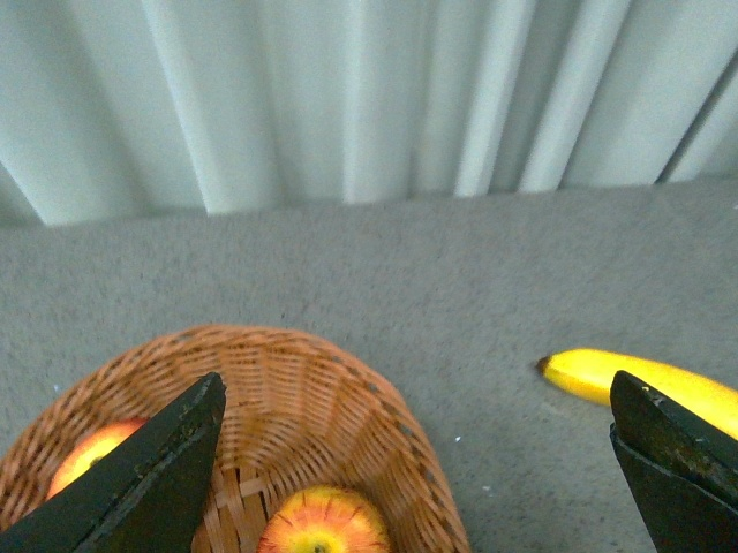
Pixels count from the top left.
Question: Is the spot at 143,226 less than 100 cm out from the lens? Reply YES or NO.
Answer: YES

Question: The spot at 21,410 is further than the spot at 670,519 by how much? Use cm. No need to be exact.
Answer: 24

Question: i need the depth for the spot at 526,164
Use cm. No need to be exact.
Answer: 50

Question: How far into the scene is the spot at 556,431, counting from the camera? Use cm. No need to be exact.
Answer: 33

Question: Depth to the spot at 35,226, please. Use cm. No need to be exact.
Answer: 45

Question: what depth is the spot at 32,323 at
Use cm. No need to be exact.
Answer: 37

Question: Q: distance between the spot at 670,519 and the spot at 143,226? Use cm. No need to be exact.
Answer: 48

Question: In three-dimensional space, how far apart are the spot at 21,410 and the spot at 35,226? Use cm. No need to be exact.
Answer: 21

